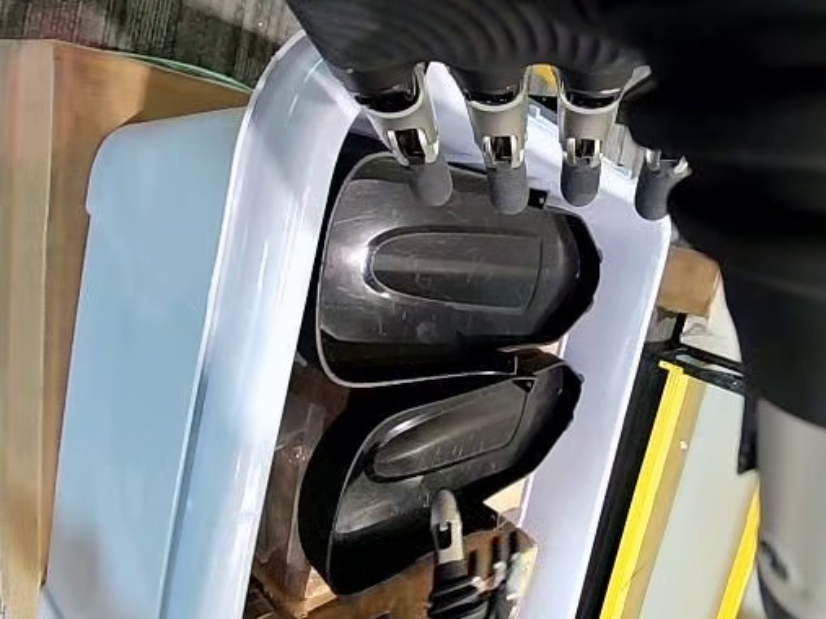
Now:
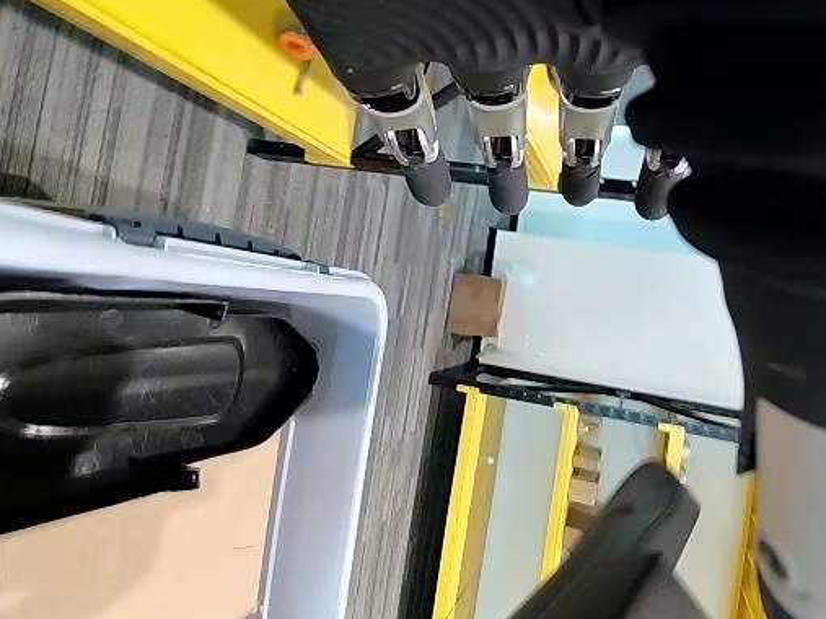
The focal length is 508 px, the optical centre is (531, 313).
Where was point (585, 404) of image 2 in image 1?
hidden
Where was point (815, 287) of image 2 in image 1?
on the gripper
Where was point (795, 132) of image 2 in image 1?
on the gripper
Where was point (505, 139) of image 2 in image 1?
on the gripper
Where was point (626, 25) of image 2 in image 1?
on the gripper
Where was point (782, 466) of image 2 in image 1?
on the gripper
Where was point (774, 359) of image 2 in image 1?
on the gripper
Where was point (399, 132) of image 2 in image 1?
on the gripper
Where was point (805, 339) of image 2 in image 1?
on the gripper
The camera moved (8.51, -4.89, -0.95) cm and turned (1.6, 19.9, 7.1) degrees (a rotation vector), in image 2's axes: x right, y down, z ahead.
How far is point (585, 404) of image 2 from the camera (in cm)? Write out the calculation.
Same point in image 1: hidden, so can't triangulate
Estimated depth ≈ 155.4 cm
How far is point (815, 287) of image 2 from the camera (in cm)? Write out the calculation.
Same point in image 1: it moves with the camera, so can't triangulate
Estimated depth ≈ 5.4 cm
